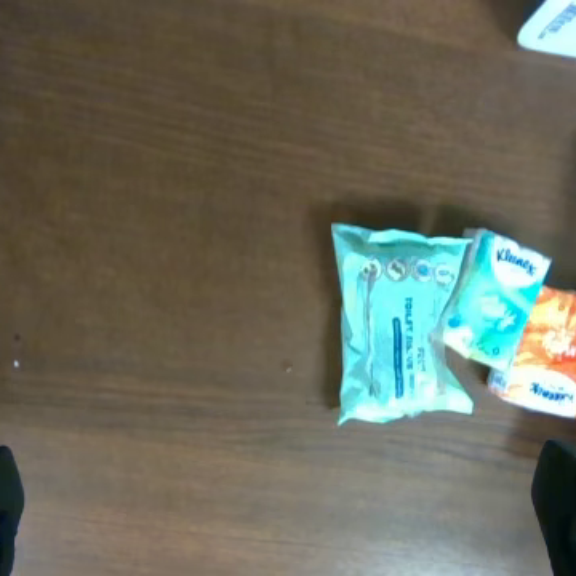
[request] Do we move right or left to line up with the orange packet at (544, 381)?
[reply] right
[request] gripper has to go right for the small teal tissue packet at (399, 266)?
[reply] Yes.
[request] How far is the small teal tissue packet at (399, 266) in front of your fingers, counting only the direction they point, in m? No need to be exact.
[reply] 0.21
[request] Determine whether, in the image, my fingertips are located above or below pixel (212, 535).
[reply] Above.
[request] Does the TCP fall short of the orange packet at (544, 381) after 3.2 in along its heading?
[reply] Yes.
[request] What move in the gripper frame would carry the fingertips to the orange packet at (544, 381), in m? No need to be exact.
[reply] right: 0.17, down: 0.12, forward: 0.20
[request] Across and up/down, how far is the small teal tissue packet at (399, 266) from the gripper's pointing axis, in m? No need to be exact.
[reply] right: 0.07, down: 0.05
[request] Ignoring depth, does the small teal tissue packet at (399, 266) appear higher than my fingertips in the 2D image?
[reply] Yes.
